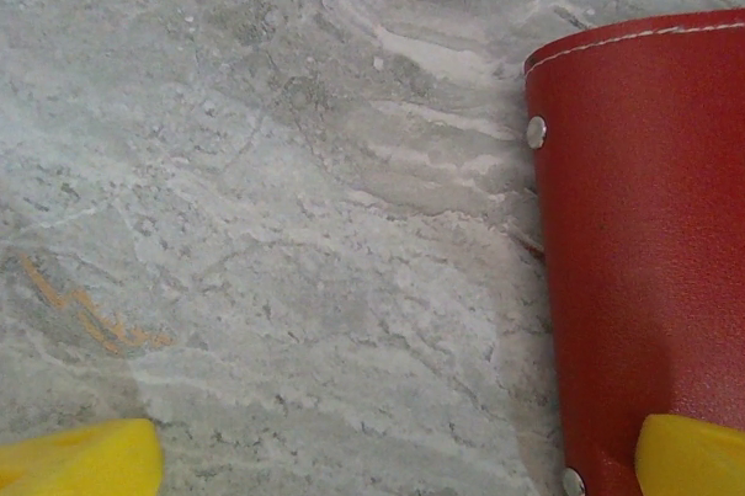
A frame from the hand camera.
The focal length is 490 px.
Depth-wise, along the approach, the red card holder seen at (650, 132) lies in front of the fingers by 2.4 cm.
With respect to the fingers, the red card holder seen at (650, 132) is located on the right.
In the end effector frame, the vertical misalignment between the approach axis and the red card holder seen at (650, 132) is 5.5 cm up.
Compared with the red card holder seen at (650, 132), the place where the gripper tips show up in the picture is lower.
